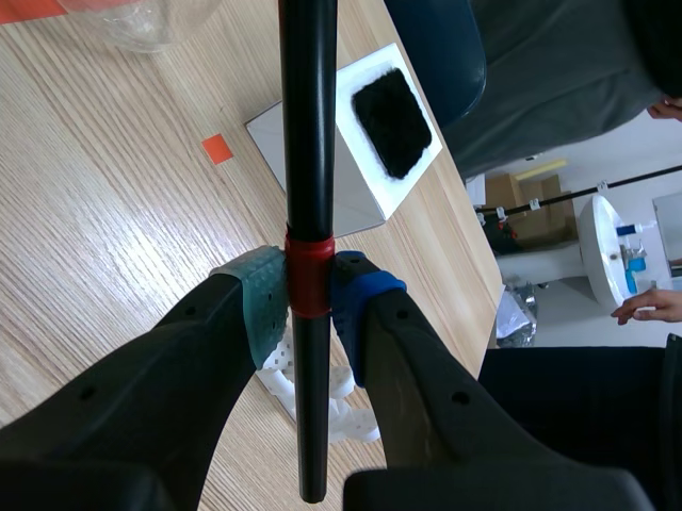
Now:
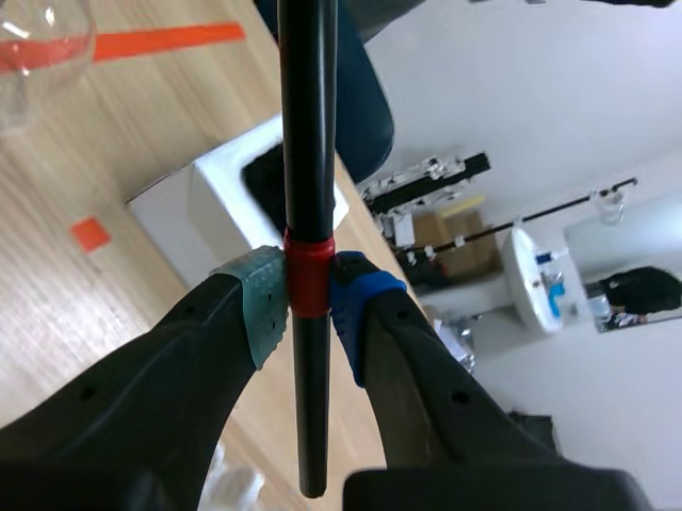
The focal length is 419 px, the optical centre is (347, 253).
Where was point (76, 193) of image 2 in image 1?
[206, 110]
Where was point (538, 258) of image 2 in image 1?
[620, 229]
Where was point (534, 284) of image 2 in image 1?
[612, 257]
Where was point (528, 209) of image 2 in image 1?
[614, 175]
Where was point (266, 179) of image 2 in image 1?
[373, 109]
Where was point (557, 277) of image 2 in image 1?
[639, 251]
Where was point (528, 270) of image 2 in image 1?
[606, 242]
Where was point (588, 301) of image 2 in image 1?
[672, 280]
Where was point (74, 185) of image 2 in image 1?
[205, 103]
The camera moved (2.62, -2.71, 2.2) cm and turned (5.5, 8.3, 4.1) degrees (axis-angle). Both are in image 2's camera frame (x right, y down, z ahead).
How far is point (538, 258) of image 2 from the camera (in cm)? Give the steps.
In image 1: (620, 229)
Lens distortion: small
Corrected for the turn = (620, 229) rotated by (-5.5, -8.3, -4.1) degrees = (539, 254)
Parallax in y = 254 − 258 = -4 px, too small to triangulate
Estimated depth ≈ 242.9 cm
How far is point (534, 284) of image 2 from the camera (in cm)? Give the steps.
In image 1: (612, 257)
Lens distortion: small
Corrected for the turn = (612, 257) rotated by (-5.5, -8.3, -4.1) degrees = (535, 280)
Parallax in y = 280 − 284 = -4 px, too small to triangulate
Estimated depth ≈ 226.6 cm
